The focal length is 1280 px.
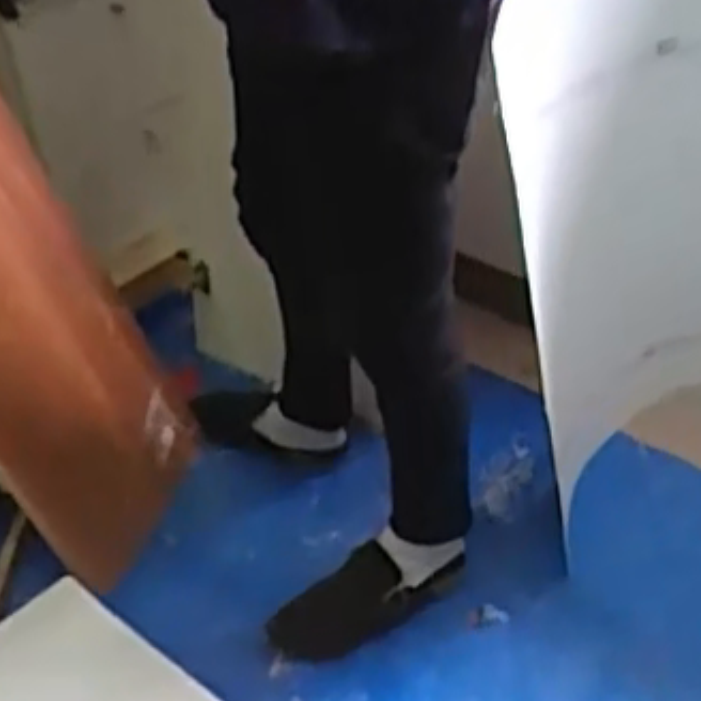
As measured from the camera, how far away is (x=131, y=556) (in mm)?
1924

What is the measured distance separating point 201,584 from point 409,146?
0.858m

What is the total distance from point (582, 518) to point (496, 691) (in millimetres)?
307

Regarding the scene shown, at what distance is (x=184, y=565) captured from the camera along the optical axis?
6.362 feet

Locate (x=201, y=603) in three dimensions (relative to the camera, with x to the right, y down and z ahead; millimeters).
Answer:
(-222, 381, 1940)

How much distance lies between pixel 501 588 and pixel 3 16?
1.202 metres

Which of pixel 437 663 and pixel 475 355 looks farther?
pixel 475 355

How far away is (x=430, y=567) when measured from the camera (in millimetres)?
1737

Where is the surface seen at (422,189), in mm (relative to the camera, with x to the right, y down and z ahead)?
(80, -178, 1429)

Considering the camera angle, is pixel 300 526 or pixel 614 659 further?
pixel 300 526

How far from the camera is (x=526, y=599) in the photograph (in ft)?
5.693

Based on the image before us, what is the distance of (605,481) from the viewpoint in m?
1.861

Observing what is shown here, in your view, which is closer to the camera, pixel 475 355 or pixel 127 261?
pixel 475 355

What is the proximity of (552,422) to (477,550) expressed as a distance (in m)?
0.363

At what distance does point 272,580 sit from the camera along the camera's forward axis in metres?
1.940

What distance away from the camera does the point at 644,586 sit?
5.680 feet

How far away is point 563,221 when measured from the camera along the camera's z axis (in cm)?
180.4

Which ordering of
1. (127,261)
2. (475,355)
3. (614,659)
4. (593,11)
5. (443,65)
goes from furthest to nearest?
(127,261), (475,355), (614,659), (593,11), (443,65)

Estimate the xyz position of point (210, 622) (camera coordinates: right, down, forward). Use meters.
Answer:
(-0.209, 0.410, 1.942)

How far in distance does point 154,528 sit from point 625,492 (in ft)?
2.276

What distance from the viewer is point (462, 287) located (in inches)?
89.06

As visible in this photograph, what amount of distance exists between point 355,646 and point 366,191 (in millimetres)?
625

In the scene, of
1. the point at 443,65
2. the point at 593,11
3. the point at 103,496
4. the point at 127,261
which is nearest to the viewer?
the point at 443,65
